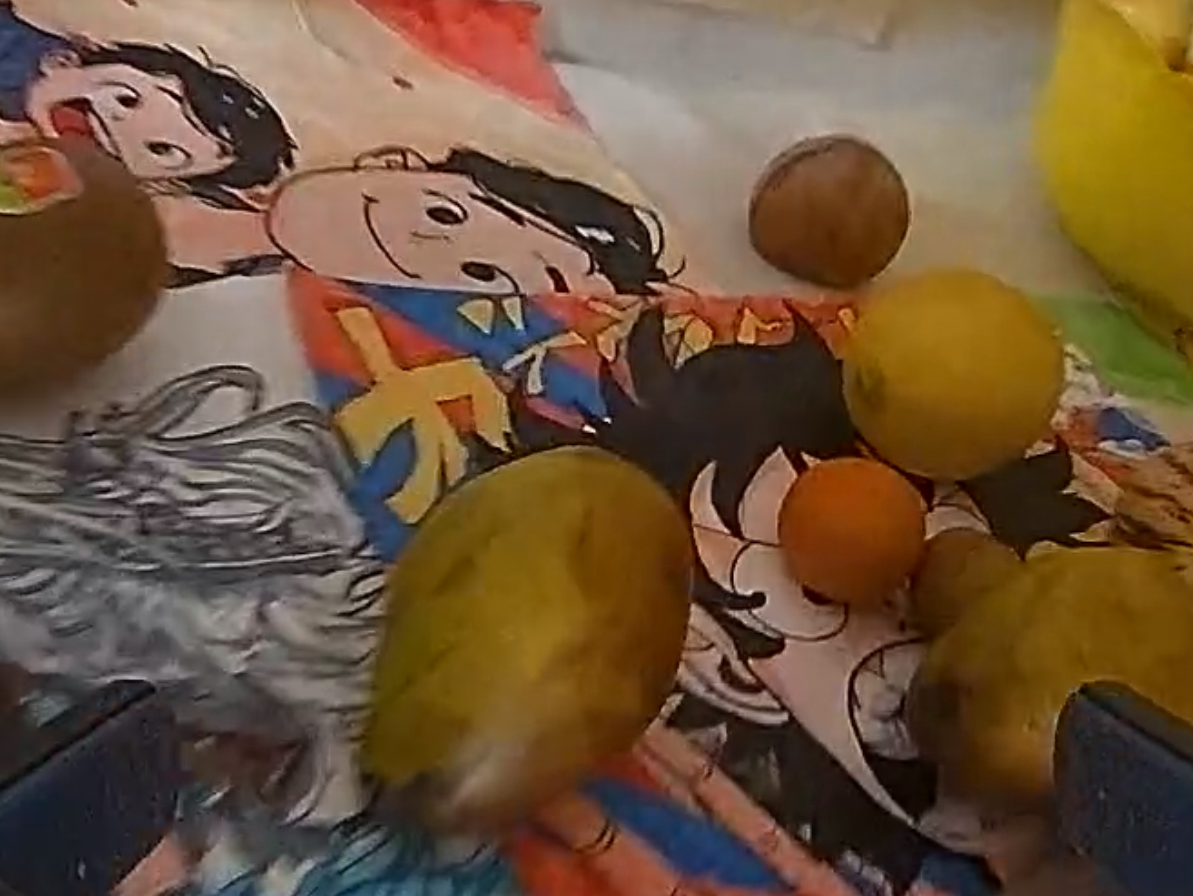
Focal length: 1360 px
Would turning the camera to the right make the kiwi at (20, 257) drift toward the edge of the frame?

yes

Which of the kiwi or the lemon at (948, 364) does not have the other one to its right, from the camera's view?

the lemon

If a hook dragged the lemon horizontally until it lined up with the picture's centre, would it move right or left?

left

